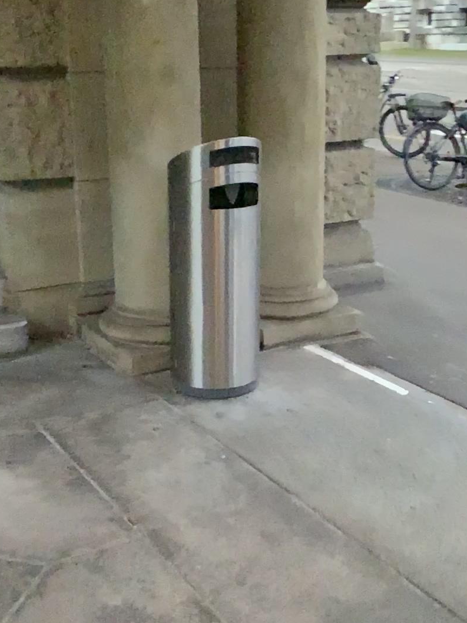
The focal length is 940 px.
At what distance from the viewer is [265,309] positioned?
453cm

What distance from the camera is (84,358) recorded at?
4.19 metres

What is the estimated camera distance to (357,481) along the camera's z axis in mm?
3093

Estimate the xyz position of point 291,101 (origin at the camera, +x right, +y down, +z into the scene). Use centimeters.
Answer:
(27, -96, 426)

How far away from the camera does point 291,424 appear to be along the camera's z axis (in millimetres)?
3536

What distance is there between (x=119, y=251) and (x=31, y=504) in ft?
4.79

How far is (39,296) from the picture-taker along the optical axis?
15.0 feet

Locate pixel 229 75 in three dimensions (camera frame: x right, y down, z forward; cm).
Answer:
(-2, -106, 418)

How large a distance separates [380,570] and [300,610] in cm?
29

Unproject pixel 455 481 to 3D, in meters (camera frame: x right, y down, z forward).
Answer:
(0.73, 0.56, 3.09)

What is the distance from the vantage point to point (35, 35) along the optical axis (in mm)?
4238

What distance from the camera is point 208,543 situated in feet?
8.98

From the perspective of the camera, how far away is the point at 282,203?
4354mm

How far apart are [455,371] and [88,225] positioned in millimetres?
1870

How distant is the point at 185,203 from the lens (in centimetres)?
360
